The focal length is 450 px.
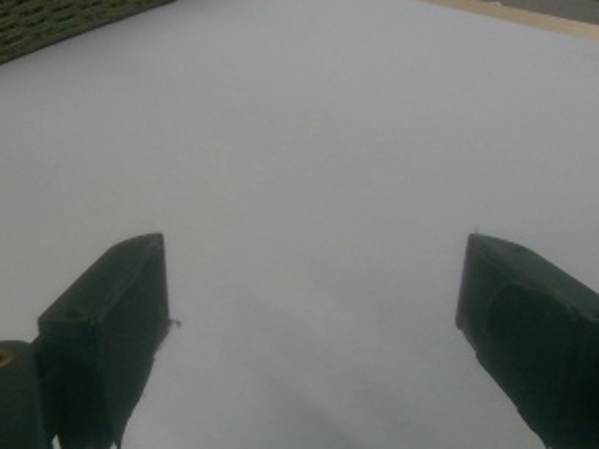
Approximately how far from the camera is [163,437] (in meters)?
0.15

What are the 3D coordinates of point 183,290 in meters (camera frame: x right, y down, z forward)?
(-0.050, 0.028, 0.190)

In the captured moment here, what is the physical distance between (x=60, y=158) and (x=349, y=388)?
8.34 inches

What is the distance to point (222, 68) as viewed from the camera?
0.34m

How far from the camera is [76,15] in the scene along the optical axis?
0.38 m

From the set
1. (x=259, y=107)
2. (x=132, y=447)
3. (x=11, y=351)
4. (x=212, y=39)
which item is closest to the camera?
(x=11, y=351)

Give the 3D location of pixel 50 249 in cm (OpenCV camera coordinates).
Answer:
(-12.0, 1.2, 20.6)

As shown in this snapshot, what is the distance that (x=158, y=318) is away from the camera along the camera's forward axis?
0.09 meters

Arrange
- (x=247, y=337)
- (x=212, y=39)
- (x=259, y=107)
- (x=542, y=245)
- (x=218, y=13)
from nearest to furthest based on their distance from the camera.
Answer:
(x=247, y=337) → (x=542, y=245) → (x=259, y=107) → (x=212, y=39) → (x=218, y=13)

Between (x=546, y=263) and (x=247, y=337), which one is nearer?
(x=546, y=263)

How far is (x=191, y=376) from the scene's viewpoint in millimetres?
162

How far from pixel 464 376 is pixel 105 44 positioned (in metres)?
0.37

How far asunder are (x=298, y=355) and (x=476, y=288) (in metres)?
0.09

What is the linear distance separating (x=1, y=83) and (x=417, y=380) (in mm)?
358

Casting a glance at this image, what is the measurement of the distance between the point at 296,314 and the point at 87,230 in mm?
115

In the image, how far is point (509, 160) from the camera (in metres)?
0.26

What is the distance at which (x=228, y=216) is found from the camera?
0.22m

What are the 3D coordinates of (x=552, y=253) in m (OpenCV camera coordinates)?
(0.114, 0.013, 0.207)

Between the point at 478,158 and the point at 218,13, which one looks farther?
the point at 218,13

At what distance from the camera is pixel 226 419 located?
151 mm

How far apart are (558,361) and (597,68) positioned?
0.34m

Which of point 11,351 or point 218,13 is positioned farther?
point 218,13

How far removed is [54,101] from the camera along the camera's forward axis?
0.31m
